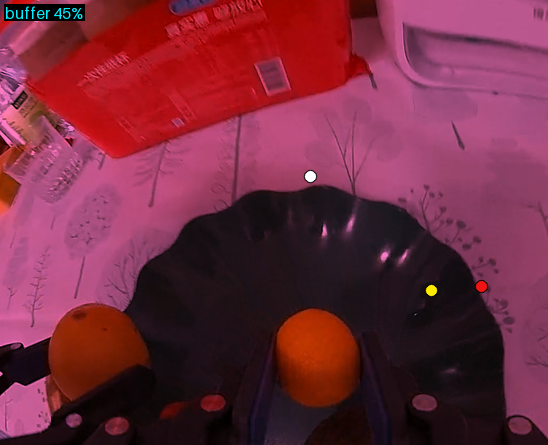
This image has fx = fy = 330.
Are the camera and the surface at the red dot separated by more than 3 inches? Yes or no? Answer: yes
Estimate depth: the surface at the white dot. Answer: The surface at the white dot sits about 9.6 inches away.
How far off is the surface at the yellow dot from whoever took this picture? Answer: The depth is 6.3 inches.
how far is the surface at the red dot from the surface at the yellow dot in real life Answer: It's about 1.6 inches.
